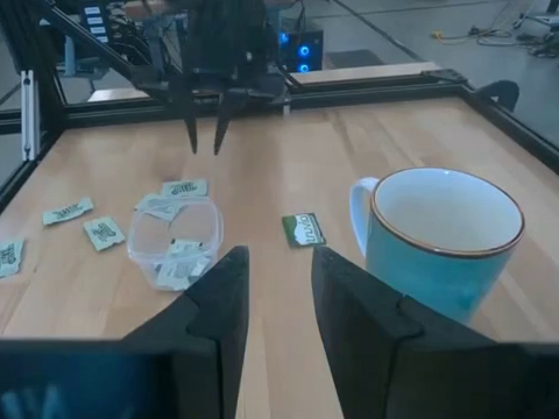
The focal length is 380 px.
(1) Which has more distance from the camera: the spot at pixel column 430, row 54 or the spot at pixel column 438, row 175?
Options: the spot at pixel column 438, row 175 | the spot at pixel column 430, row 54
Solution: the spot at pixel column 430, row 54
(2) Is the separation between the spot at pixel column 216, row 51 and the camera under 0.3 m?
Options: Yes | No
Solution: No
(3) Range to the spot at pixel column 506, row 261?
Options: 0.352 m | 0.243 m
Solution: 0.243 m
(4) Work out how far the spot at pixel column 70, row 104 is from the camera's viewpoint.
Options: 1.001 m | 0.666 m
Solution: 0.666 m
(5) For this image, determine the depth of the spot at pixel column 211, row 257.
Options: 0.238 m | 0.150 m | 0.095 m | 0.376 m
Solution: 0.376 m
